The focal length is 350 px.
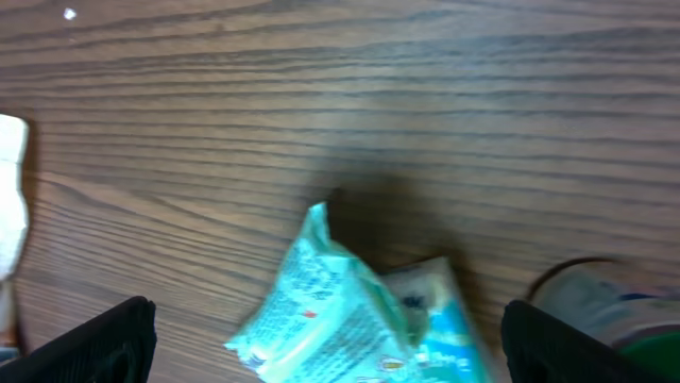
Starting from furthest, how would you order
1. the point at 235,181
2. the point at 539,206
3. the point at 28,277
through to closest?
the point at 28,277 → the point at 235,181 → the point at 539,206

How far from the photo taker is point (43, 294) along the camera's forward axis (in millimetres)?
246

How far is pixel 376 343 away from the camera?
0.146 metres

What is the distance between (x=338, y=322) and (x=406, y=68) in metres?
0.126

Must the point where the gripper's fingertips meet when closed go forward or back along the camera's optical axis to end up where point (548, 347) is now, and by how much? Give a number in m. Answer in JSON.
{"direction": "back", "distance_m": 0.020}

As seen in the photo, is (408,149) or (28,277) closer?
(408,149)

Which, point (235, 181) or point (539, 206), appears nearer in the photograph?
point (539, 206)

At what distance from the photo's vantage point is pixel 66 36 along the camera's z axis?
20.5cm

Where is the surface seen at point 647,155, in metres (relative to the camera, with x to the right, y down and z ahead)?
(0.143, -0.016, 0.158)

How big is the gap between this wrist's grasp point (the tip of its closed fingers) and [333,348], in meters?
0.076

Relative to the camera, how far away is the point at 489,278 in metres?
0.182

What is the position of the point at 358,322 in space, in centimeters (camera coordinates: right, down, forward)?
(0.9, 5.7, 14.8)

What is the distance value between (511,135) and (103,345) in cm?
17.5

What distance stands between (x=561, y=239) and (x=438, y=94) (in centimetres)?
9.5

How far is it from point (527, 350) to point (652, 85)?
14.6 centimetres

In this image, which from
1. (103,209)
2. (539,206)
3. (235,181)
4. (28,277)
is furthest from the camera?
(28,277)

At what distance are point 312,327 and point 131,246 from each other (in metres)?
0.139

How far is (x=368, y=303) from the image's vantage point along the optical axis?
14.1 cm

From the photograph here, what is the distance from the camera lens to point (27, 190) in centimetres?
23.2

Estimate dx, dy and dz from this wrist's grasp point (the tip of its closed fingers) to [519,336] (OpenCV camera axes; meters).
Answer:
(0.046, 0.002, -0.009)

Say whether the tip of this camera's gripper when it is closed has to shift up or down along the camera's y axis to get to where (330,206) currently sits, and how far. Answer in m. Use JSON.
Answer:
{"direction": "up", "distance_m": 0.026}

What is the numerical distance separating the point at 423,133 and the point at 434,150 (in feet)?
0.034

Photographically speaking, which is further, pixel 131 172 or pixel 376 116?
pixel 131 172

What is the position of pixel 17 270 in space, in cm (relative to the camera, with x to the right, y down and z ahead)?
(-23.1, 5.8, 24.7)

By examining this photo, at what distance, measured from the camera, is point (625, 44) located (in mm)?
152

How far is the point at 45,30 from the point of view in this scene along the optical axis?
0.680 feet

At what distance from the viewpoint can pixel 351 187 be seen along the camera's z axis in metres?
0.188
